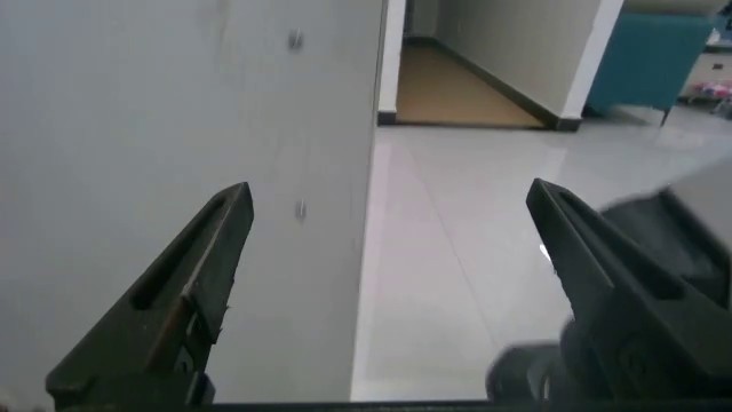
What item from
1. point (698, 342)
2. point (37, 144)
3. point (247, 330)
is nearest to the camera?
point (698, 342)

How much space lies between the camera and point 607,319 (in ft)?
0.27

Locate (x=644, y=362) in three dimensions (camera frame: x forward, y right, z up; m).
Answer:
(0.072, 0.056, -0.030)

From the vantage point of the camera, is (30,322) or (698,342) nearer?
(698,342)

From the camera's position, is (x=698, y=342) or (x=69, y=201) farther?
(x=69, y=201)

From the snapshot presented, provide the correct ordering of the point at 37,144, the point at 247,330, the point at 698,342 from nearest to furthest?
1. the point at 698,342
2. the point at 37,144
3. the point at 247,330

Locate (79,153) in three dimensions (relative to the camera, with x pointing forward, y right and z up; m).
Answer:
(0.299, -0.229, 0.046)

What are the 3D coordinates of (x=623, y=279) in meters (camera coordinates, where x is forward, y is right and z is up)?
(0.079, 0.057, -0.015)

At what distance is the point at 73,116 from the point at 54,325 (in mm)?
231

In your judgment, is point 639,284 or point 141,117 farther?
point 141,117

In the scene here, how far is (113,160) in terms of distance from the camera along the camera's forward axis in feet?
1.01

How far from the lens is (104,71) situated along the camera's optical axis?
0.27m

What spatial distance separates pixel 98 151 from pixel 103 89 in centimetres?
5.2

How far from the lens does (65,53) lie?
263 mm

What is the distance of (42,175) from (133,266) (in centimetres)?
11.0

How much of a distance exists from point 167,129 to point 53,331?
25.9cm

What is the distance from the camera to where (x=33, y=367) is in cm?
39.7

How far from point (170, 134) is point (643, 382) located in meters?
0.33

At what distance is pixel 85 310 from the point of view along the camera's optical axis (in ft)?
1.24

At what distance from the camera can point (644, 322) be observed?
7.3cm

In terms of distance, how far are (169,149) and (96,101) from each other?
0.198 ft

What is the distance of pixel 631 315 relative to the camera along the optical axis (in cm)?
7.6

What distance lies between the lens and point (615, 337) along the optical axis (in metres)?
0.08
